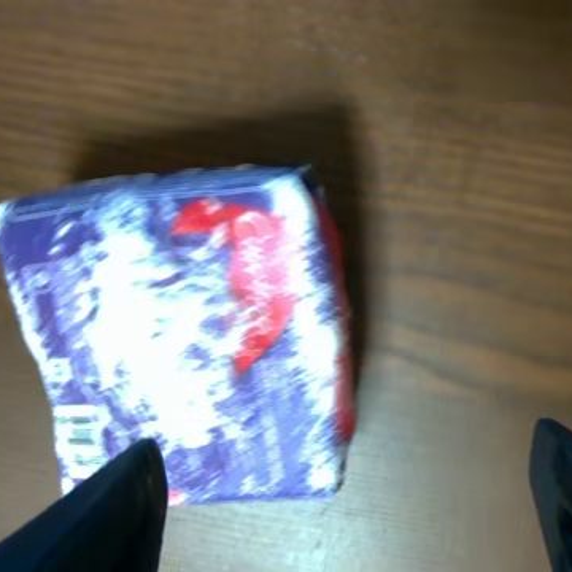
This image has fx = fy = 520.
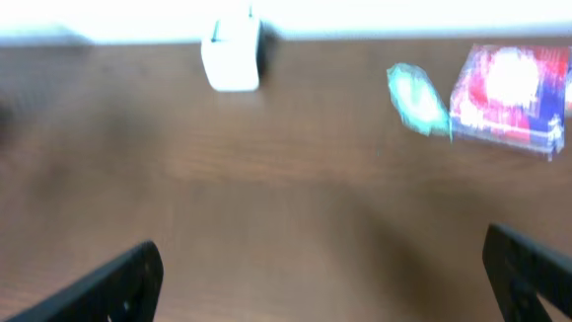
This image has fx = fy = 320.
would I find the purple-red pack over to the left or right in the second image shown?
right

